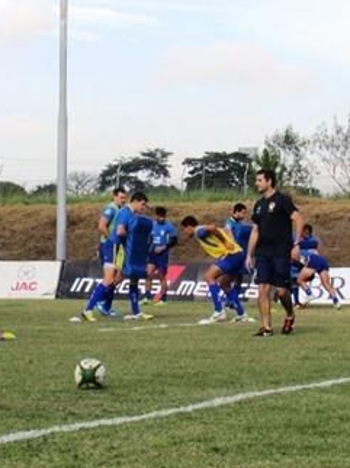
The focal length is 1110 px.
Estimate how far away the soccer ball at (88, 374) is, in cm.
769.5
